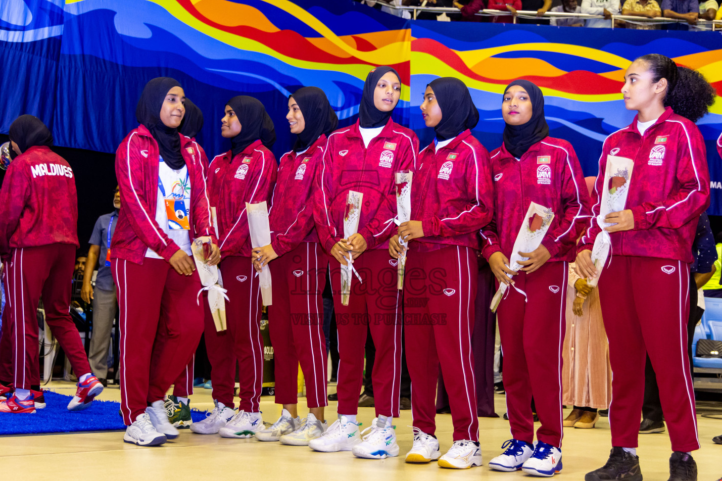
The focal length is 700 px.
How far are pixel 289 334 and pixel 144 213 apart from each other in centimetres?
105

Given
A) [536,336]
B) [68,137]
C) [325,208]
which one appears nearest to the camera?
[536,336]

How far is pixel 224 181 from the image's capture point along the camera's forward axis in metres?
4.40

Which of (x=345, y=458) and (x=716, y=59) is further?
(x=716, y=59)

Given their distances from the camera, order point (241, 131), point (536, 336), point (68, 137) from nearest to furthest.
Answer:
point (536, 336) → point (241, 131) → point (68, 137)

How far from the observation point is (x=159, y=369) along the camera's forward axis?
379 cm

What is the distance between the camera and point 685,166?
9.22 ft

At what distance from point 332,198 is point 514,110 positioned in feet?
3.39

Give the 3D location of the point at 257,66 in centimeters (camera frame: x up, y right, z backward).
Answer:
(193, -114, -784)

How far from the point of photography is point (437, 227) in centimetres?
325

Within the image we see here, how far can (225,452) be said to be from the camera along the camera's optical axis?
11.3 ft

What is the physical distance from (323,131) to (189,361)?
62.7 inches

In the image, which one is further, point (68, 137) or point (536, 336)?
point (68, 137)

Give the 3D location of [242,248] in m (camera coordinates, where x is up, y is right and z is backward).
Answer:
(-0.05, -0.70, -4.14)

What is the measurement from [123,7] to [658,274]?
5900mm

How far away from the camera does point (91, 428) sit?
160 inches

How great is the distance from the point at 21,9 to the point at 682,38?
7496 mm

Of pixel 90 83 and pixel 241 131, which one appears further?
pixel 90 83

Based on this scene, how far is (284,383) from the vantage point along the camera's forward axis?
4.04m

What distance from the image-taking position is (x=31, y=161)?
15.7 ft

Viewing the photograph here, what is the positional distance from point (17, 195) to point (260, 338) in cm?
195

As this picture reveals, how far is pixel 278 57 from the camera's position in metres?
7.99

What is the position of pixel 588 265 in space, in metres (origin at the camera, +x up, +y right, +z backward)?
(-0.10, 0.94, -2.91)
